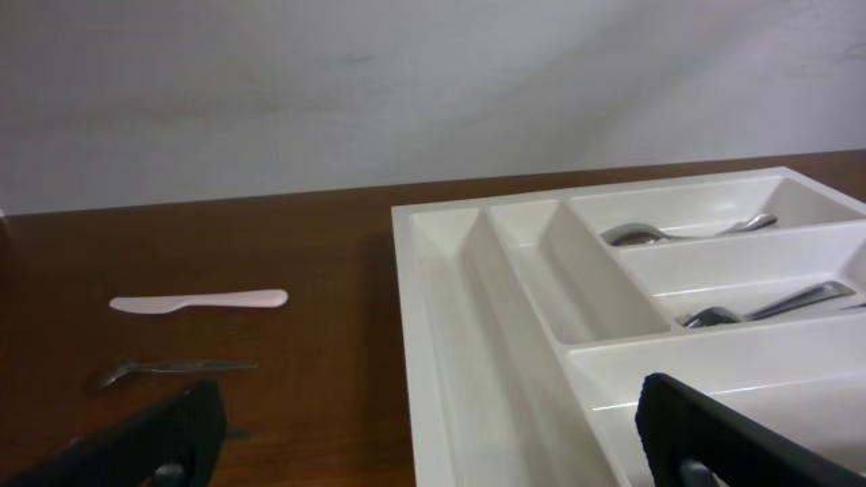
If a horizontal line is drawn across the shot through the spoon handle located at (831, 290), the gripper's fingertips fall below it.
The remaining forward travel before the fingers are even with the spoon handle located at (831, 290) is 0.25 meters.
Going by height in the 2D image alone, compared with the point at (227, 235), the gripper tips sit lower.
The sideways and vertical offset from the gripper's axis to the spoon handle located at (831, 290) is 0.34 meters right and 0.13 meters down.
